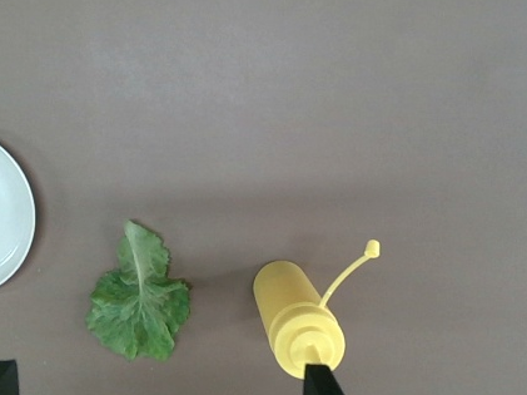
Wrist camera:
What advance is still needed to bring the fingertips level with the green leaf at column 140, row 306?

38.9 cm

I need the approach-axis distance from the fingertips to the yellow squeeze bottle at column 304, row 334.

23.4 cm

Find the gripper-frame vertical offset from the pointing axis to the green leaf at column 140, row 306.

Down: 11.1 cm

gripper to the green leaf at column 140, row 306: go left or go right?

Left

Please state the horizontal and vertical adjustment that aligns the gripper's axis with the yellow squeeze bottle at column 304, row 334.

Right: 10.3 cm; down: 8.1 cm

